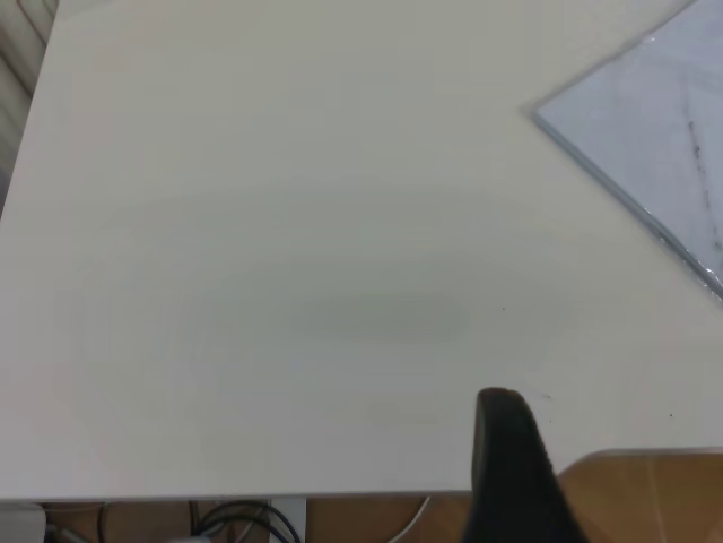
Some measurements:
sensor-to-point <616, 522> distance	1377 mm
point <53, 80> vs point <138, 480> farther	point <53, 80>
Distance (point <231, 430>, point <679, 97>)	439 mm
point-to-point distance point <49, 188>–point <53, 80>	114 mm
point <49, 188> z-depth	574 mm
